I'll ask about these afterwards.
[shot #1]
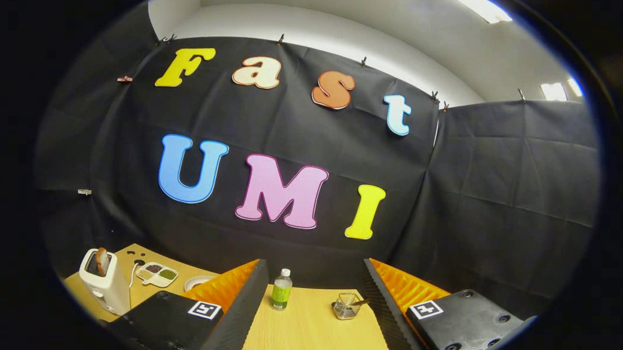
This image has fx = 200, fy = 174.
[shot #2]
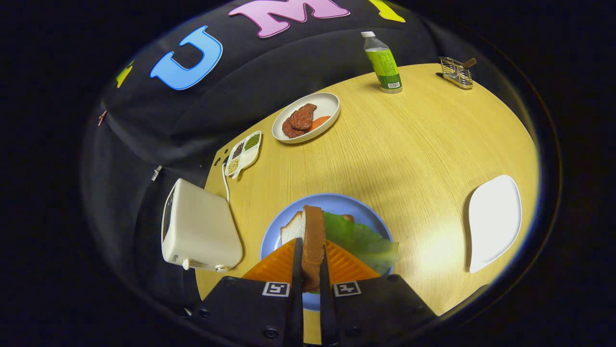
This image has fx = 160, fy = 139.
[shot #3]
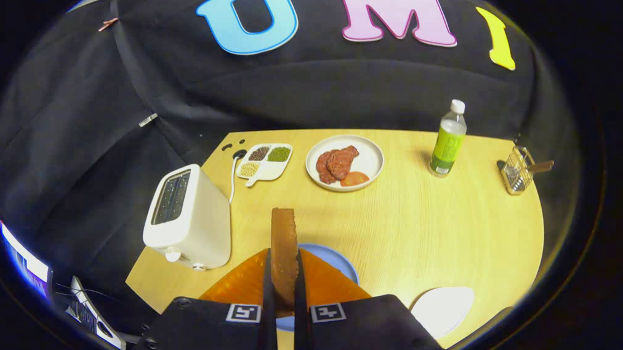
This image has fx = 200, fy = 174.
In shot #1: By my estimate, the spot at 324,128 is 84.0 centimetres from the camera.
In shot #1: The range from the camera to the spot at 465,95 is 117.2 centimetres.
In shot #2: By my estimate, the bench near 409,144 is 22.9 centimetres from the camera.
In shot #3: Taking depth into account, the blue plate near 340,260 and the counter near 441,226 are 23.0 centimetres apart.
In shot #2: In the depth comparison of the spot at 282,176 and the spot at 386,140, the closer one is the spot at 386,140.
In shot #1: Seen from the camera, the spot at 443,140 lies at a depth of 96.2 centimetres.
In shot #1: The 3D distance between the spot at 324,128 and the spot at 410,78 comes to 81.2 centimetres.
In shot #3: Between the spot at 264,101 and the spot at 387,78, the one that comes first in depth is the spot at 387,78.
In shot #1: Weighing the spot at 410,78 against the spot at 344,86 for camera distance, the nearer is the spot at 344,86.
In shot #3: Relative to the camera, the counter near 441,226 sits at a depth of 34.9 centimetres.
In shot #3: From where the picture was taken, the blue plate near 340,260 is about 33.3 centimetres away.
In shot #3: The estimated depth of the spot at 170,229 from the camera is 26.9 centimetres.
